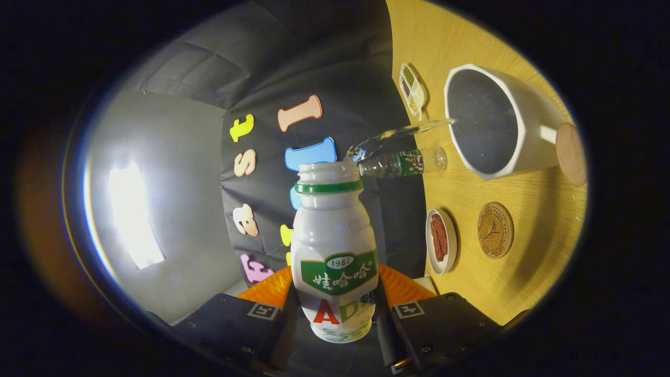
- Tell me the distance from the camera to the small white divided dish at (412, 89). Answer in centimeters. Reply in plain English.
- Estimated at 36.5 centimeters.
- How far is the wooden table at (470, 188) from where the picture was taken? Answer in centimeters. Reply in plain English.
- It's 21.4 centimeters away.
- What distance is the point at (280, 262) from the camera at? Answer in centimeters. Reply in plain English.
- Approximately 91.1 centimeters.
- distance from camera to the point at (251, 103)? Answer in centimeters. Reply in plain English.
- It's 82.1 centimeters away.
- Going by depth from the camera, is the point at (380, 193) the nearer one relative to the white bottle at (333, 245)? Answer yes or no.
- no
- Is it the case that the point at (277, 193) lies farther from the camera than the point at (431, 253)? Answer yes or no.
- yes
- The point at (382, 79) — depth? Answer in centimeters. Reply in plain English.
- About 65.3 centimeters from the camera.
